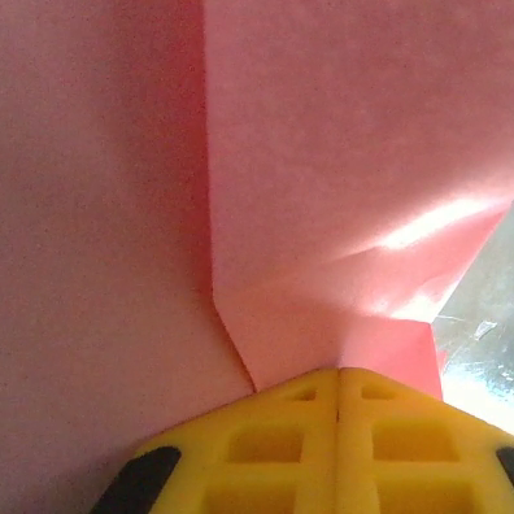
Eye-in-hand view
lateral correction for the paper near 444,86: Right
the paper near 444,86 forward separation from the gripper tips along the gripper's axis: 5 millimetres
